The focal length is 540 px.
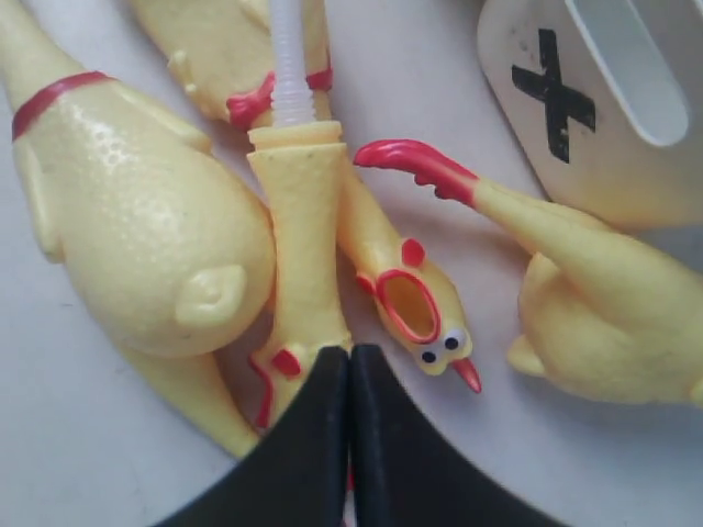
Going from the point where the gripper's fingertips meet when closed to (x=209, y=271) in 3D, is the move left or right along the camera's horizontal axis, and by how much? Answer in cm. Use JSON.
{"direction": "left", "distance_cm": 5.0}

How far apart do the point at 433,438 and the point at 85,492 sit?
0.231 m

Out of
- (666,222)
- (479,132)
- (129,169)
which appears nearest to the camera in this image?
(129,169)

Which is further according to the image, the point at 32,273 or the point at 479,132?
the point at 479,132

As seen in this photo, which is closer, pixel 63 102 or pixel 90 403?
pixel 63 102

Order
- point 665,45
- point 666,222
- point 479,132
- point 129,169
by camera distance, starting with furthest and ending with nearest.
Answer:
point 479,132, point 666,222, point 129,169, point 665,45

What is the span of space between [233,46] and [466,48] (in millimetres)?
137

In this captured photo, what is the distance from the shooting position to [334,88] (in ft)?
0.955

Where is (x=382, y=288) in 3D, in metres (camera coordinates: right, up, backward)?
(0.014, -0.021, -0.233)

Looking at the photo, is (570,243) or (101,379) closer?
(570,243)

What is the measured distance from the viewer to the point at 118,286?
19.4 centimetres

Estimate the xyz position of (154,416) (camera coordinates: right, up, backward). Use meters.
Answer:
(-0.092, -0.083, -0.256)

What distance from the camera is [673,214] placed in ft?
0.769

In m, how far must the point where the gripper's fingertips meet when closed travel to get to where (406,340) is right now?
0.120

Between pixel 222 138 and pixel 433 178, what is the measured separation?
122 millimetres

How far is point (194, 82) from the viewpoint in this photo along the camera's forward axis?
249 mm

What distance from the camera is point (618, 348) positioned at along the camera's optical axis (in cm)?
22.1

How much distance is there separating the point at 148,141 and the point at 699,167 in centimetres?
20.4

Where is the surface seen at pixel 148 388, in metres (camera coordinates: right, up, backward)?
(-0.095, -0.070, -0.258)

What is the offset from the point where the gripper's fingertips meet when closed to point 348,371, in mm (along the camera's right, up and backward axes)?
(0, 7, 18)

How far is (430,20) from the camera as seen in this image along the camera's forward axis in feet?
1.000

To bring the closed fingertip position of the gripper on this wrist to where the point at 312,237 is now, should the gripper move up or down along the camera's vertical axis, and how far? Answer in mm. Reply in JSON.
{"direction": "up", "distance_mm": 33}

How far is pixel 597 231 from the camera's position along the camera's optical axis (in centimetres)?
21.4

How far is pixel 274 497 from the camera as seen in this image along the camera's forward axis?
64mm

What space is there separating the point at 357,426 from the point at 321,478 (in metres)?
0.024

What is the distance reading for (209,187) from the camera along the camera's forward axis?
0.210 meters

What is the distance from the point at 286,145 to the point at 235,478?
154 millimetres
